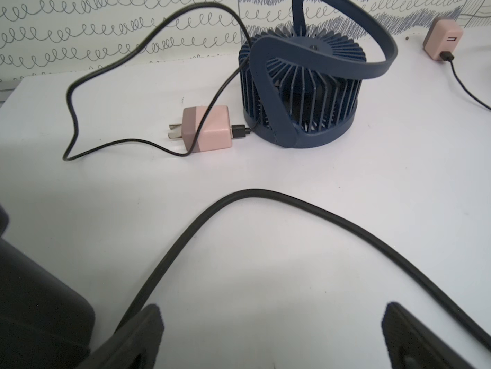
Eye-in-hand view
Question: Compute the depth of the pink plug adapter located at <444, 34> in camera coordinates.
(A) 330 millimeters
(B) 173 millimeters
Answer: A

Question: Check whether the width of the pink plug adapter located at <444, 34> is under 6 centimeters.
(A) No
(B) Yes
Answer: B

